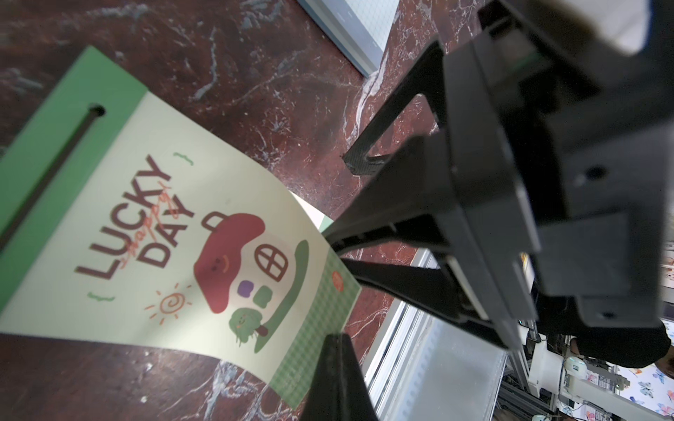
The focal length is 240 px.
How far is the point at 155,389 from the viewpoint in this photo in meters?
0.117

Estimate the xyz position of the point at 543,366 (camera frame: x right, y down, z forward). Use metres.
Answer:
(0.665, 0.470, 0.753)

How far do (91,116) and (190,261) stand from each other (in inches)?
2.49

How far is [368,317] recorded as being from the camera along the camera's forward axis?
0.756 ft

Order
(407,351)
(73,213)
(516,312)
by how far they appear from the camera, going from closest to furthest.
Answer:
(516,312) → (73,213) → (407,351)

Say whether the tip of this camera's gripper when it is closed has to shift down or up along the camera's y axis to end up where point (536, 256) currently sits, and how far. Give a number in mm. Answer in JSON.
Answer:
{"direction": "up", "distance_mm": 41}

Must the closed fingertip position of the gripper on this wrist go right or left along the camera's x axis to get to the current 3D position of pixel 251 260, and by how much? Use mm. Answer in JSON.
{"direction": "left", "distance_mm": 44}

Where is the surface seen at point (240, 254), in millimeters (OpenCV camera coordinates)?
(-48, 21, 119)

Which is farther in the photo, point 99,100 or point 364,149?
point 364,149

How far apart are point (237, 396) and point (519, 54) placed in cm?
20.2

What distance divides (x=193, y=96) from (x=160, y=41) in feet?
0.077

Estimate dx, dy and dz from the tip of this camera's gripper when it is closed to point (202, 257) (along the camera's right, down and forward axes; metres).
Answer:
(-0.063, -0.029, 0.016)

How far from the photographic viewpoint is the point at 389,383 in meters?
0.264

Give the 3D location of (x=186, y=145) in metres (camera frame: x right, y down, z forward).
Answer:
(-0.067, -0.027, 0.105)

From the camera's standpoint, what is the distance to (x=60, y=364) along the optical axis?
0.094 metres

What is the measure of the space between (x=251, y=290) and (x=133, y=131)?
0.083m

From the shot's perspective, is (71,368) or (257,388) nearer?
(71,368)

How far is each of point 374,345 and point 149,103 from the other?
251 mm

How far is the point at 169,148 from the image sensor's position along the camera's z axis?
0.101 m

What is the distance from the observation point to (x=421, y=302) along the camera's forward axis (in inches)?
3.36

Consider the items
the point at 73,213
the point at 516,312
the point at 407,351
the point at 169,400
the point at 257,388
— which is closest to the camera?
the point at 516,312

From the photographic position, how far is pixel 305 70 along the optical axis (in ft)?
0.526

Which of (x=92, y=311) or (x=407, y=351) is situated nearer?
(x=92, y=311)

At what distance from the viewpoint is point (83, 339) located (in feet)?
0.296

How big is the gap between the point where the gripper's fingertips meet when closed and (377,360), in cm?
18.5

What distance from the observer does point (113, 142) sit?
0.090 m

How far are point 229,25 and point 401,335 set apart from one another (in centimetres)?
30.2
